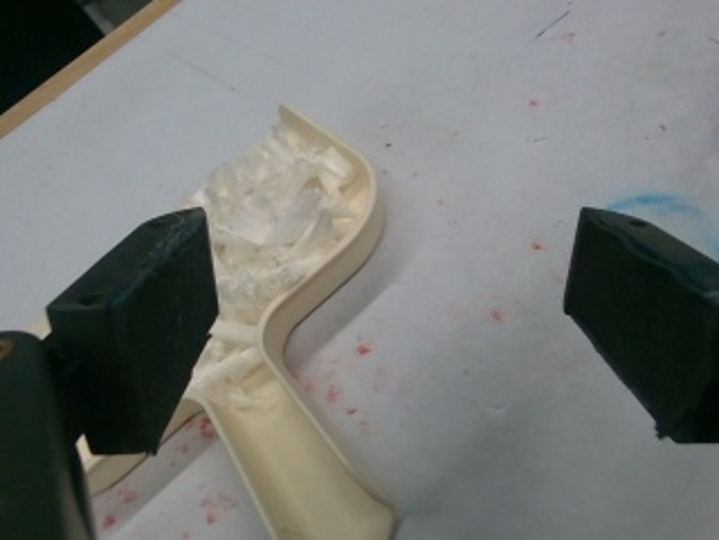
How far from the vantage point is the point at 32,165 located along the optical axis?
315 mm

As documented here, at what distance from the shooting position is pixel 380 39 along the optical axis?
0.863 feet

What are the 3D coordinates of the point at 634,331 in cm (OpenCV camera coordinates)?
(4.8, 1.1, 8.3)

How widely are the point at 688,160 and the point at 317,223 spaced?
12.9cm

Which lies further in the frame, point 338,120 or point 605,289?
point 338,120

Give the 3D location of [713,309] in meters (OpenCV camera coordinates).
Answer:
(0.050, 0.006, 0.068)

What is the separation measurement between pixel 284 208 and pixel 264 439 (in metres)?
0.081

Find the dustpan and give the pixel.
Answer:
[275,331]

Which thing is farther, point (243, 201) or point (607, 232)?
point (243, 201)

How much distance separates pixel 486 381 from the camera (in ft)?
0.483

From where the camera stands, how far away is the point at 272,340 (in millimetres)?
168

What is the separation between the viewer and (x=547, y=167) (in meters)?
0.182

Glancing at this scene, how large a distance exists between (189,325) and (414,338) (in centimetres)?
8.5

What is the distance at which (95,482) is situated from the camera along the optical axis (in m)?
0.165

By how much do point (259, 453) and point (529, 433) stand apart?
0.084 metres

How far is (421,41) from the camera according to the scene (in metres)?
0.250

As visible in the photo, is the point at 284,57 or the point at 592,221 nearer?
the point at 592,221

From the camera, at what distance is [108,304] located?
7.1 centimetres
